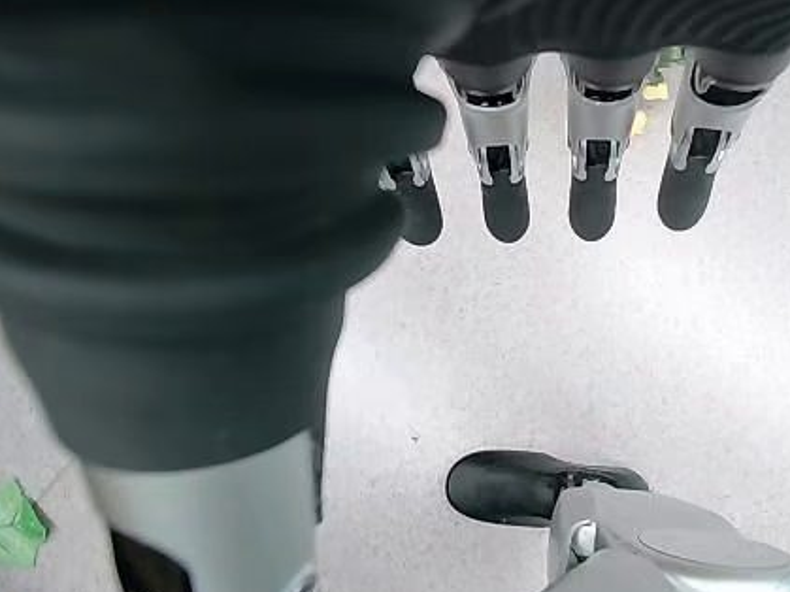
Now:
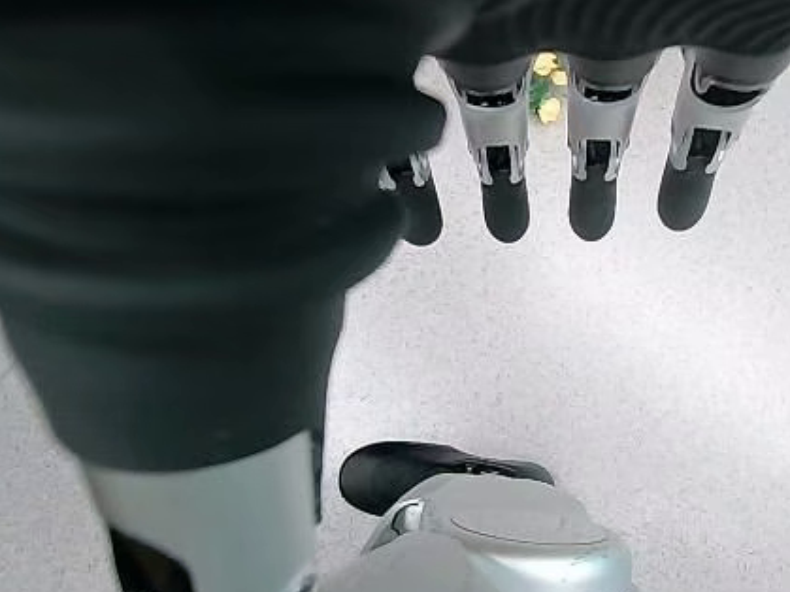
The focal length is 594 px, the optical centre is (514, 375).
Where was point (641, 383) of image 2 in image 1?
[728, 393]
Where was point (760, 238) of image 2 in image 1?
out of view
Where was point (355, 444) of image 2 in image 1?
[454, 454]
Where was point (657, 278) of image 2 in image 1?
[742, 289]
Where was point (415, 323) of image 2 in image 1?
[508, 338]
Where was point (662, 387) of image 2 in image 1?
[749, 397]
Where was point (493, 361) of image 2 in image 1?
[582, 373]
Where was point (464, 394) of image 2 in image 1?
[556, 406]
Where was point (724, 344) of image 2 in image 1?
out of view
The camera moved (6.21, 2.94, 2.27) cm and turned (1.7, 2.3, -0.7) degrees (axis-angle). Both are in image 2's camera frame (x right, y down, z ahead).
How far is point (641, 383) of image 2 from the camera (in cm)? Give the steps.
In image 1: (728, 393)
Lens distortion: small
Corrected for the turn = (728, 393) rotated by (-1.7, -2.3, 0.7) degrees = (701, 413)
Disparity in x = 701 - 641 = 60 px
Pixels from centre = 701 - 514 = 187 px
Depth = (focal length * move right - pixels from centre * move ahead) / disparity = (594 * 6.21 - 187 * 2.27) / 60 = (3688.74 - 424.49) / 60 = 3264.25 / 60 = 54.4 cm
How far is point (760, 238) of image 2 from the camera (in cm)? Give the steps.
In image 1: out of view, so can't triangulate
Depth ~ 57.3 cm
